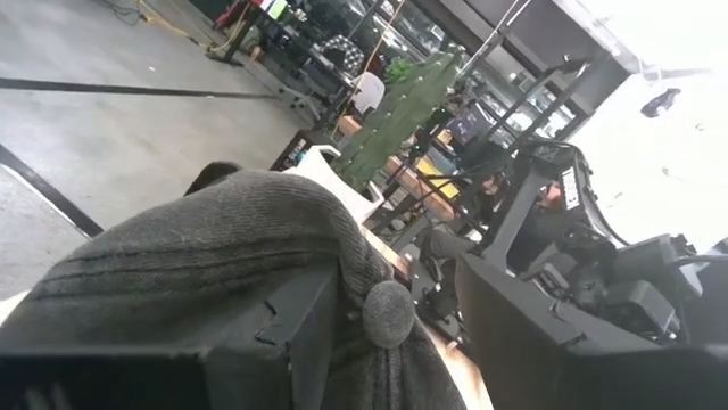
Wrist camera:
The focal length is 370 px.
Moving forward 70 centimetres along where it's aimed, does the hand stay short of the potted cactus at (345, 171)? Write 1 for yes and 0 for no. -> 0
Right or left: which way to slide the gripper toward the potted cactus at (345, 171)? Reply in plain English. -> That's left.
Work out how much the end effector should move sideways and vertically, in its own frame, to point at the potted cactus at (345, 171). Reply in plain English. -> It's 4.4 centimetres to the left and 8.0 centimetres down in the gripper's frame.
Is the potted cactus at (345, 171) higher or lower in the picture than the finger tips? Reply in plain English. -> The potted cactus at (345, 171) is higher in the picture.
